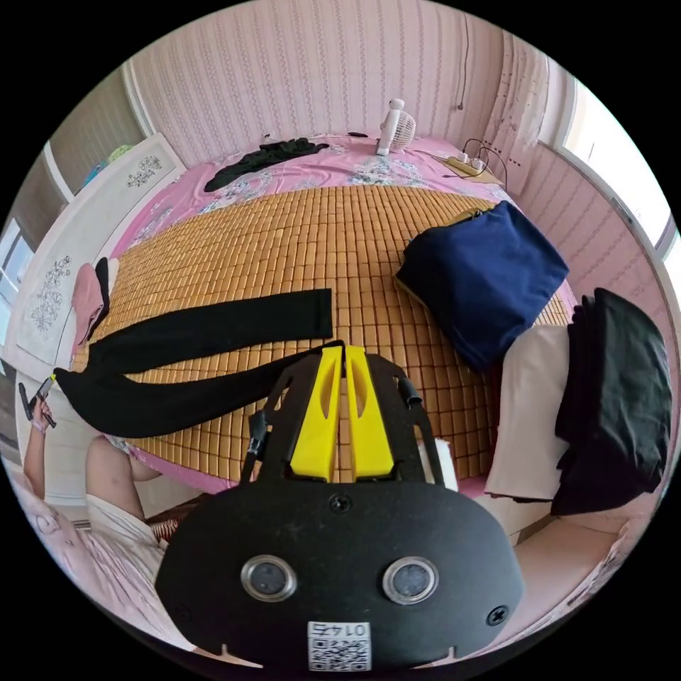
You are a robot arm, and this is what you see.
How far from the camera would you say the spot at pixel (191, 275) is?

20.5 in

What is the depth value of the spot at pixel (479, 430)?

12.6 in

Which is closest to the camera between the spot at pixel (369, 215) and the spot at pixel (501, 388)?

the spot at pixel (501, 388)

Ranking the spot at pixel (380, 337) and the spot at pixel (360, 508) by distance from the camera, which comes out farther?

the spot at pixel (380, 337)

